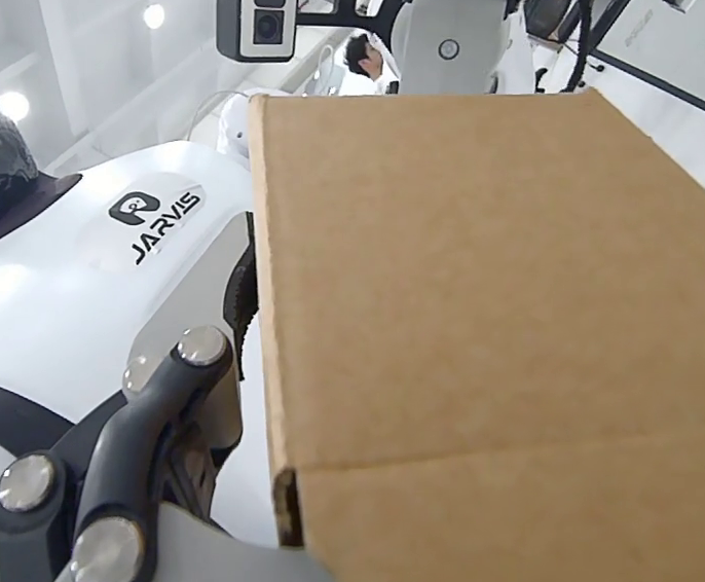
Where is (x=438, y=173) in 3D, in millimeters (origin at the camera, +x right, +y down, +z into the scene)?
(16, -22, 95)

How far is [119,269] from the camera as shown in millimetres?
316

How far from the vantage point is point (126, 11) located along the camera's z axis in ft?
14.363

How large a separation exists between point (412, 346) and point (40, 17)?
4.969 meters

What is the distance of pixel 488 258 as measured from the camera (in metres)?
0.082

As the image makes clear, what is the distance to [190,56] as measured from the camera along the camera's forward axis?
5.375 metres

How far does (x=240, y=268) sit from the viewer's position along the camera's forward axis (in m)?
0.108

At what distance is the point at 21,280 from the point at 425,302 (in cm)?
35.1

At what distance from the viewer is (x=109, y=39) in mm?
4379

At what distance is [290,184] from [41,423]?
0.302 m

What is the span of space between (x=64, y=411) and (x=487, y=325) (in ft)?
1.015

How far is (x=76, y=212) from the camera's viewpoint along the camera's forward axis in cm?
34.4

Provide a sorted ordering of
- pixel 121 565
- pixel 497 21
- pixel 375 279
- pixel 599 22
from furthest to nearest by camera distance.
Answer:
pixel 599 22 → pixel 497 21 → pixel 375 279 → pixel 121 565

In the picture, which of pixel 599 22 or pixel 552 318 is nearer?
pixel 552 318

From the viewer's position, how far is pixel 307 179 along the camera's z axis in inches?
3.59

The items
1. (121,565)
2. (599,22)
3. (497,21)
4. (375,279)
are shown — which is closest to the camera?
(121,565)

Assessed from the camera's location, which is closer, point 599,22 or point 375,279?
point 375,279

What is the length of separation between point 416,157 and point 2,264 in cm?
36.7

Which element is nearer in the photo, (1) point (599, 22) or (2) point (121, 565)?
(2) point (121, 565)

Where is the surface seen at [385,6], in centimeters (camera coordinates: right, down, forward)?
(1.8, -16.3, 27.1)

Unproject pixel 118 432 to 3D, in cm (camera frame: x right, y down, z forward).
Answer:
(-3.6, 2.2, 7.4)

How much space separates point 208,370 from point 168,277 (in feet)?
0.856

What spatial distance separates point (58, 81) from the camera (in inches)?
159.24
